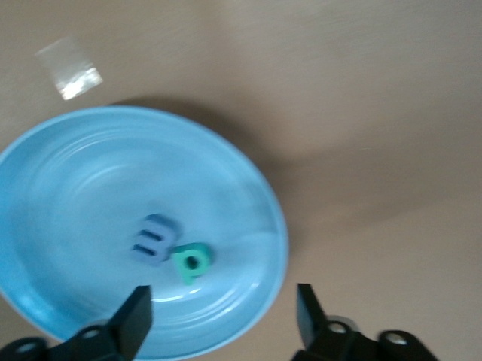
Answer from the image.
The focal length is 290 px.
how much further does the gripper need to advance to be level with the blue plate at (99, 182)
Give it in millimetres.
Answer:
33 mm.
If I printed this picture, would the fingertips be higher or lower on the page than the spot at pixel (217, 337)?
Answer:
Higher.
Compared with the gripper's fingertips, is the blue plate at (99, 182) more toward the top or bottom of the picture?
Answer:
Top.
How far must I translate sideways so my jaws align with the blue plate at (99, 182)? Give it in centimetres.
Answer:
Left 8.5 cm.
